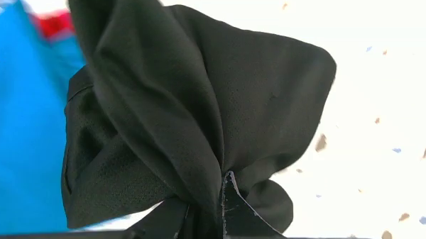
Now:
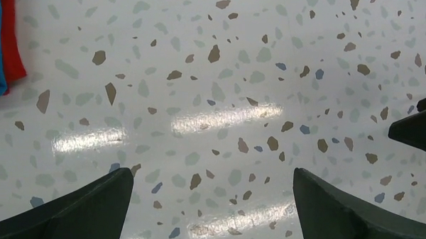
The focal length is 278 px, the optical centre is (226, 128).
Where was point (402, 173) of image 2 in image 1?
out of view
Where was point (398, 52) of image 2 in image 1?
out of view
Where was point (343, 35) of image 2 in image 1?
out of view
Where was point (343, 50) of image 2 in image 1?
out of view
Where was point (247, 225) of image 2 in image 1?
out of view
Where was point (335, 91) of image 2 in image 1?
out of view
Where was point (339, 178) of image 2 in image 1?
out of view
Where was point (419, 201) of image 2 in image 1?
out of view
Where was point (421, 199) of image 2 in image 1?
out of view
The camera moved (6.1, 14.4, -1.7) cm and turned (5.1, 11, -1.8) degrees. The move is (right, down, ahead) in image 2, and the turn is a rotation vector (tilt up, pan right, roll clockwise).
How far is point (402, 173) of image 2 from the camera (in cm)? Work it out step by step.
Same point in image 1: out of view, so can't triangulate
Estimated depth ≈ 39.5 cm
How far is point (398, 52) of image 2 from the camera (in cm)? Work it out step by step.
Same point in image 1: out of view, so can't triangulate
Estimated depth ≈ 41.2 cm
